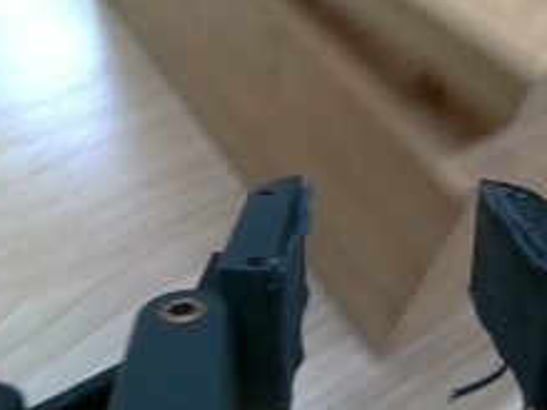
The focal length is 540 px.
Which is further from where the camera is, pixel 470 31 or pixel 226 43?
pixel 226 43

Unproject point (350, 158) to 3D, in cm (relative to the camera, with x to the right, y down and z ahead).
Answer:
(2.0, -1.2, 13.9)

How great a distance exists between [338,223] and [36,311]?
0.090 m

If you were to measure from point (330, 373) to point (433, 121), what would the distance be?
0.267 ft

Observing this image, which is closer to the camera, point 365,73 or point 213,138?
point 365,73

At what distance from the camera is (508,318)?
0.276 ft

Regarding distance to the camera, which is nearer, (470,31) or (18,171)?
(470,31)

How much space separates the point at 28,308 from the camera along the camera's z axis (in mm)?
163

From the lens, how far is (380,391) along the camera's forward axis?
15.6 cm

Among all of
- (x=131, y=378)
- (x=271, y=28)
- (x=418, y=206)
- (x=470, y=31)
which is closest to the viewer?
(x=131, y=378)

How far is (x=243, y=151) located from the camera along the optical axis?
192 millimetres

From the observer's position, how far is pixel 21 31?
24.1 centimetres

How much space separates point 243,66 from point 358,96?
2.18 inches

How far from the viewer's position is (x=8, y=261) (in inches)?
6.76

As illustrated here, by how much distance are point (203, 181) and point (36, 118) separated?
6.6 cm

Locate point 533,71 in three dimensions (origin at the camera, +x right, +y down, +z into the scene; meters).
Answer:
(0.045, -0.023, 0.090)

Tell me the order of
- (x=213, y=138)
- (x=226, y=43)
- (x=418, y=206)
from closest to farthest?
(x=418, y=206)
(x=226, y=43)
(x=213, y=138)

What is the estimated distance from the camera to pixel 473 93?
4.01 inches

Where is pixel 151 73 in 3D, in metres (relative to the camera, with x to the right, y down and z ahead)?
(-0.050, -0.054, 0.233)

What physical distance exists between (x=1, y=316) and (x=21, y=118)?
0.265 feet

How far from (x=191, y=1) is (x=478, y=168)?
11.9 centimetres

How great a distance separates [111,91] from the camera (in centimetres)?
22.4

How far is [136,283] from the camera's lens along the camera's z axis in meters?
0.171
